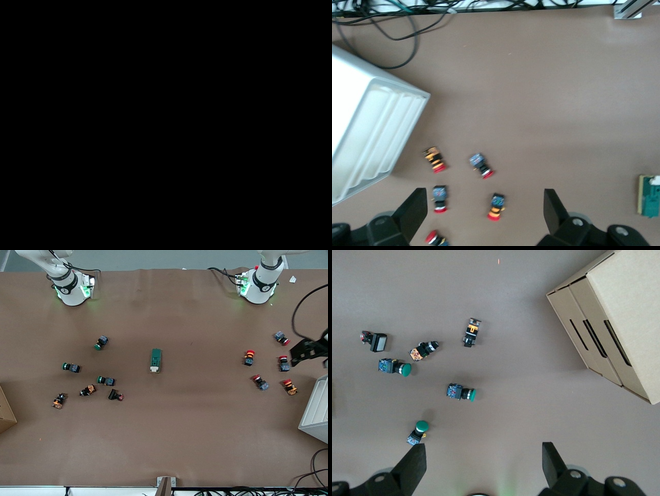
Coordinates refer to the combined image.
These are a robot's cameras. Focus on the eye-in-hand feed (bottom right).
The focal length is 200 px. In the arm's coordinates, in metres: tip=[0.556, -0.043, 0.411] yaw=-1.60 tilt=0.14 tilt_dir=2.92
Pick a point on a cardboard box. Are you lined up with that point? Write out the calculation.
Cardboard box: pixel (619, 316)
Where the gripper would land: (495, 357)
Error right in the picture ≈ 0.190 m
Error up in the picture ≈ 0.106 m
Picture right, in the arm's axes = (cos(yaw), sin(yaw)) = (cos(-1.60), sin(-1.60)) = (-0.029, -1.000)
Picture up, in the arm's axes = (-sin(yaw), cos(yaw)) = (1.000, -0.029)
Move = error right · picture right + error up · picture up = 0.190 · (-0.029, -1.000) + 0.106 · (1.000, -0.029) = (0.100, -0.193) m
Goal = tip + move = (0.556, -0.043) + (0.100, -0.193) = (0.656, -0.236) m
Length of the move = √(0.100² + (-0.193)²) = 0.217 m
Lined up (within 0.02 m)? 0.217 ≥ 0.02, so no
